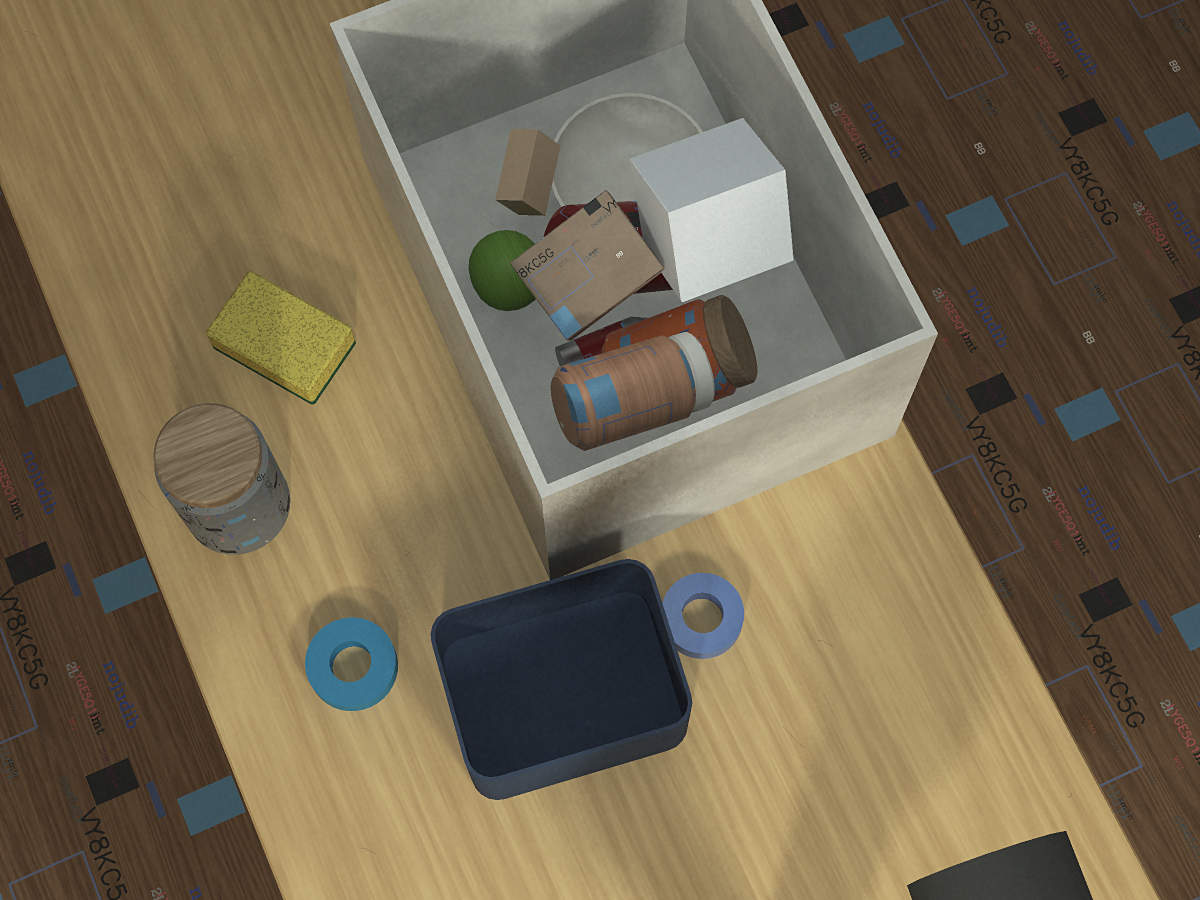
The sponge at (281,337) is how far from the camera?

1.58 m.

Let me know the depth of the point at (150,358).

1.61 m.

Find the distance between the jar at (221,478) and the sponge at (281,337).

0.18 m.

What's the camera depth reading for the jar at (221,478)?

1.43 m.

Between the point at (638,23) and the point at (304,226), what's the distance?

0.32 m.

